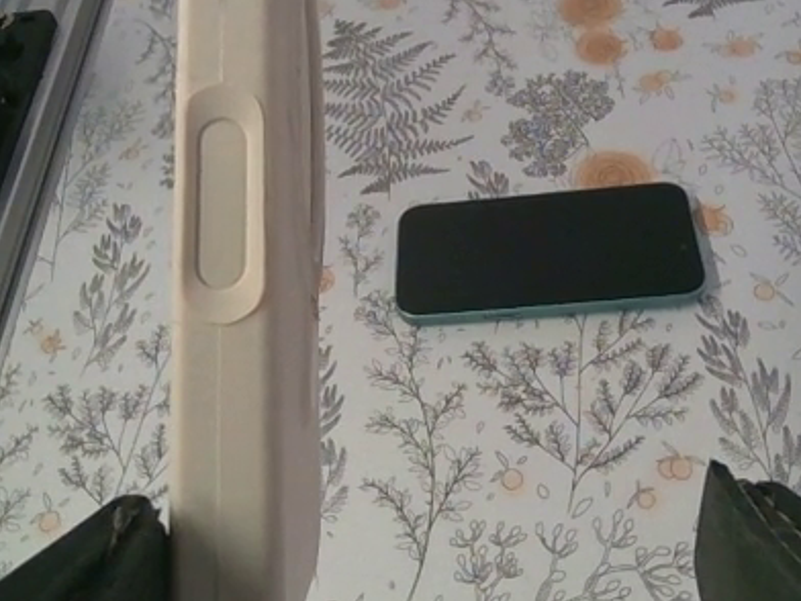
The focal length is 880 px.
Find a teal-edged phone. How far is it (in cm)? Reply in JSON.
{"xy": [532, 256], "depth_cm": 43.0}
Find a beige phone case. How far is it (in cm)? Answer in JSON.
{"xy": [250, 93], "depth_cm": 10.0}
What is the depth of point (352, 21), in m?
0.57
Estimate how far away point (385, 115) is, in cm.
51.6
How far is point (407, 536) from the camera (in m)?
0.36
